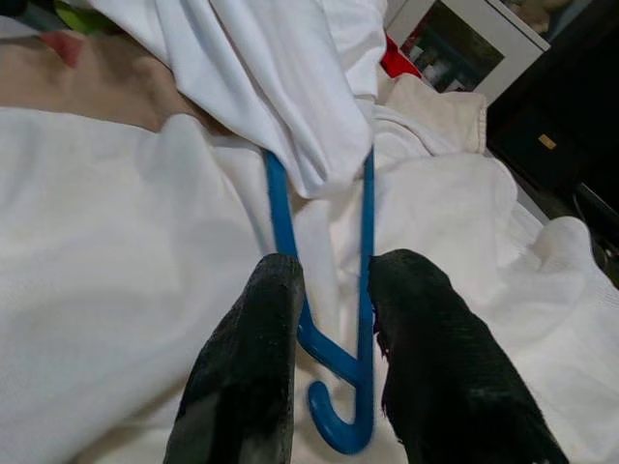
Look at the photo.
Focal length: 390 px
### Verify: the surface at (91, 395) has smaller depth from the camera than the surface at (448, 147). Format: JSON
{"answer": true}

### Verify: the surface at (184, 323) has smaller depth from the camera than the surface at (414, 207). Format: JSON
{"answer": true}

### Verify: the surface at (171, 223) has smaller depth from the camera than the surface at (429, 246). Format: JSON
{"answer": true}

### Estimate the distance that separates the surface at (505, 368) and the surface at (448, 147). Give it in inches. Format: JSON
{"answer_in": 11.9}

### Please estimate how far the surface at (171, 223) lies from the surface at (91, 395). Give it in inches. Format: JSON
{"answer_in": 2.2}

### Tell me how far it is between the surface at (184, 323) and the surface at (429, 246). Give it in inches. Format: JSON
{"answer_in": 5.5}

### How much distance separates the camera from the surface at (505, 368)? Give it in inches. Format: JSON
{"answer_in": 2.5}

